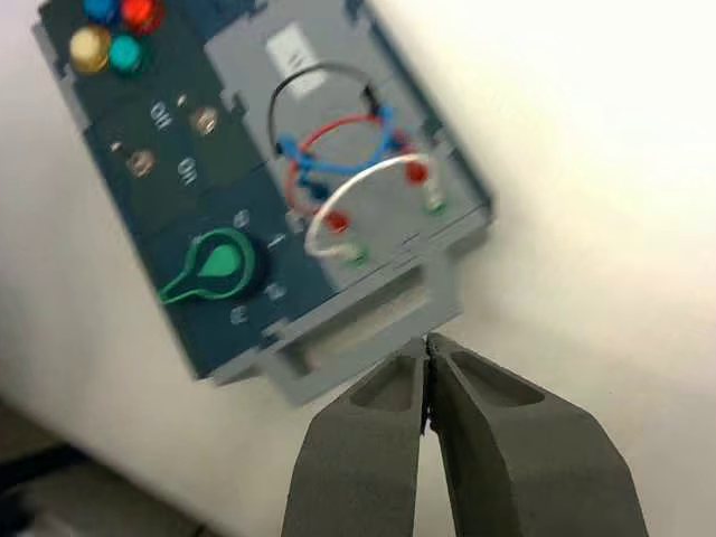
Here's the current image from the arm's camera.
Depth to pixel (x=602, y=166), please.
Pixel (x=602, y=166) sits about 0.338 m away.
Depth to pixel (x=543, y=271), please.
Pixel (x=543, y=271) sits about 0.341 m away.
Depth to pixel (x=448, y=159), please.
Pixel (x=448, y=159) sits about 0.303 m away.
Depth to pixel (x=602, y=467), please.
Pixel (x=602, y=467) sits about 0.068 m away.
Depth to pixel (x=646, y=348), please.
Pixel (x=646, y=348) sits about 0.315 m away.
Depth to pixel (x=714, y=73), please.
Pixel (x=714, y=73) sits about 0.326 m away.
